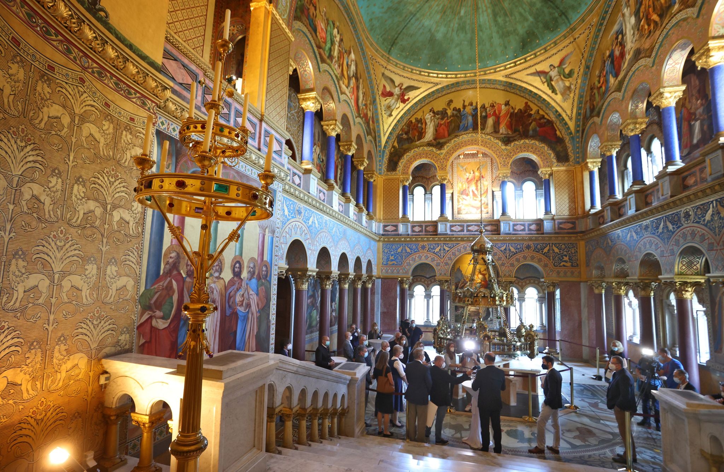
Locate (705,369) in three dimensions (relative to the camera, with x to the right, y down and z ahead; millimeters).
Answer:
(8797, 3406, 9297)

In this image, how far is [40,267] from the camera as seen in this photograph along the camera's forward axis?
3006 millimetres

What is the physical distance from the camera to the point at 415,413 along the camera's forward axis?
6.25 m

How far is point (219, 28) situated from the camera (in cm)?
845

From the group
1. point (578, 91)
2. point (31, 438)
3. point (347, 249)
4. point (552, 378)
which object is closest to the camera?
point (31, 438)

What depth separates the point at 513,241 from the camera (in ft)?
55.3

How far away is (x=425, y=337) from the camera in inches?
719

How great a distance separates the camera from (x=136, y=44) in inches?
163

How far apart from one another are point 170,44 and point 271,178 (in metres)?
4.08

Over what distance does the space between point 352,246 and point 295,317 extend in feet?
14.6

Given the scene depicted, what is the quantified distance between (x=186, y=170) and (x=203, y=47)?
2431mm

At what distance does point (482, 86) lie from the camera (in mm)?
17250

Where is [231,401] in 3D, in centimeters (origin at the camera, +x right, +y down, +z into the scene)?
(-101, 129, 283)

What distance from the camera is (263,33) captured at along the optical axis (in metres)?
7.30

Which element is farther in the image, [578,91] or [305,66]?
[578,91]

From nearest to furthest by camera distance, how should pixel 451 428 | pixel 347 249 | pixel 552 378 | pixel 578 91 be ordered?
1. pixel 552 378
2. pixel 451 428
3. pixel 347 249
4. pixel 578 91

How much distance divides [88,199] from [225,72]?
607 cm

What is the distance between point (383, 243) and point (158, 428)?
14268 mm

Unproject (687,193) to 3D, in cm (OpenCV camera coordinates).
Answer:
(763, -100, 853)

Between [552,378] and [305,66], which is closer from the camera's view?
[552,378]

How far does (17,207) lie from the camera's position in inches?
111

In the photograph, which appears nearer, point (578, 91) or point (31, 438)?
point (31, 438)

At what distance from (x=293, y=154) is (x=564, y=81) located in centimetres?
1231
